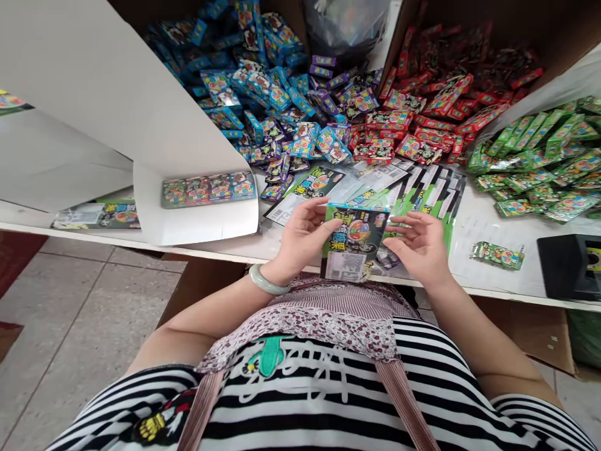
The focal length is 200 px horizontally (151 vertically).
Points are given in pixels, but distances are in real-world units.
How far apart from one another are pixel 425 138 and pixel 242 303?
491 millimetres

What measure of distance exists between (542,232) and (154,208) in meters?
0.79

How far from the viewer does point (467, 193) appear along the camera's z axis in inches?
15.49

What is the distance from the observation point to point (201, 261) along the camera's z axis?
2.173 feet

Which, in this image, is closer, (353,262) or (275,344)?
(275,344)

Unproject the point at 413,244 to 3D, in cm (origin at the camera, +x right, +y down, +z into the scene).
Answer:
(17.0, 3.7, 28.1)

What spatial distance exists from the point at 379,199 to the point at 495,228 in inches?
10.25

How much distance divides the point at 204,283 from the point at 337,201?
0.52m

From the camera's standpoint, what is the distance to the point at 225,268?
642 mm

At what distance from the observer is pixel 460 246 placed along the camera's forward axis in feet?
1.18

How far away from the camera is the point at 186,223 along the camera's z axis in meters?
0.46

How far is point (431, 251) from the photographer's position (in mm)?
227

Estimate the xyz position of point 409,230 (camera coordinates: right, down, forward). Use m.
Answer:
(0.164, 0.011, 0.282)

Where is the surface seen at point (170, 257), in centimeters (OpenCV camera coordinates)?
(-39.7, 13.2, 70.6)

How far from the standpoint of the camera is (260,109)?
45.8cm

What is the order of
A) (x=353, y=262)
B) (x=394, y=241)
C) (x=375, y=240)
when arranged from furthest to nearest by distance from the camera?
(x=353, y=262) → (x=375, y=240) → (x=394, y=241)

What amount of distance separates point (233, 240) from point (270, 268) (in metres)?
0.18

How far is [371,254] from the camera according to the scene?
29.3cm

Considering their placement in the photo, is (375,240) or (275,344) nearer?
(275,344)

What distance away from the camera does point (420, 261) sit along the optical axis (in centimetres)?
22.7

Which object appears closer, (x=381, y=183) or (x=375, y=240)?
(x=375, y=240)

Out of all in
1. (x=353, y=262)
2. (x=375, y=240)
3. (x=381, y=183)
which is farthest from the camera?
(x=381, y=183)

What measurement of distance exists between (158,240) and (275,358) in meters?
0.39
